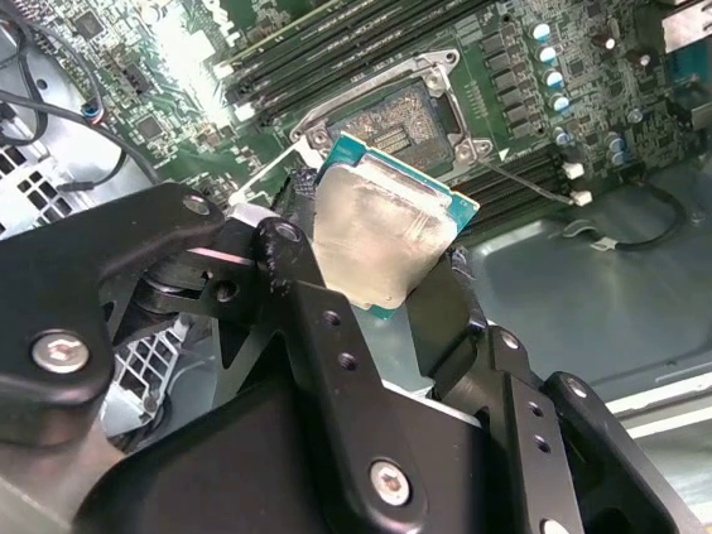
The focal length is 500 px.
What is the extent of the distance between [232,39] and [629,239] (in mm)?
240

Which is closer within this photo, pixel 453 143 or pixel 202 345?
pixel 453 143

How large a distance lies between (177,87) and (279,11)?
7.1cm

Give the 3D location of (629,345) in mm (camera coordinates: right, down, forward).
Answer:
(125, 36, 232)

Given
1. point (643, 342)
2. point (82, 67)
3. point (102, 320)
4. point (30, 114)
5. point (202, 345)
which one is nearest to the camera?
point (102, 320)

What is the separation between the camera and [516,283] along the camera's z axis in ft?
0.978

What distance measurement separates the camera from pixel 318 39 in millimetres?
257

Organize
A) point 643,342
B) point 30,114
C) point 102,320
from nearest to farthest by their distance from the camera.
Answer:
point 102,320 < point 643,342 < point 30,114

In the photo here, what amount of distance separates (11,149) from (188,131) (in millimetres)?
111

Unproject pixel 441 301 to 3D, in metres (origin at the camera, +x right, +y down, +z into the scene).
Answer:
(0.023, 0.009, 0.135)

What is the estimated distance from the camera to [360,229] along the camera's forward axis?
0.139 meters

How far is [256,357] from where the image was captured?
94mm

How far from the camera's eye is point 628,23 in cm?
25.8

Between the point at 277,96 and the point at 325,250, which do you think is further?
the point at 277,96

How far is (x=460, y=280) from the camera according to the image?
0.435 feet

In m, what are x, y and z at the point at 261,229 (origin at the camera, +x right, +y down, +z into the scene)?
(-0.021, -0.008, 0.112)

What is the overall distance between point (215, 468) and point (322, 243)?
0.287ft

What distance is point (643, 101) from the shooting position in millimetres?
282

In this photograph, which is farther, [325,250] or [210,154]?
[210,154]

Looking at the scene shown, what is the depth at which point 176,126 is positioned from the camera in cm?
28.7

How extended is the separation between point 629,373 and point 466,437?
0.554 ft

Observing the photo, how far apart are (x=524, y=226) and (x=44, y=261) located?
0.300m

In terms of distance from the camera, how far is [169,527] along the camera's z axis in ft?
0.169
